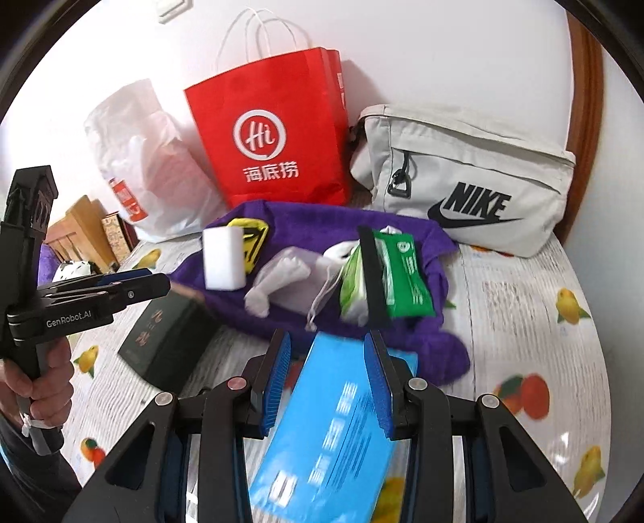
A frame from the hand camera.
nearer the camera? pixel <164, 357> or pixel <234, 125>
pixel <164, 357>
Estimate depth: pixel <406, 67>. Answer in inches.
approximately 11.6 inches
what's the real distance pixel <164, 357> to pixel <515, 258>
Answer in inches.
approximately 18.9 inches
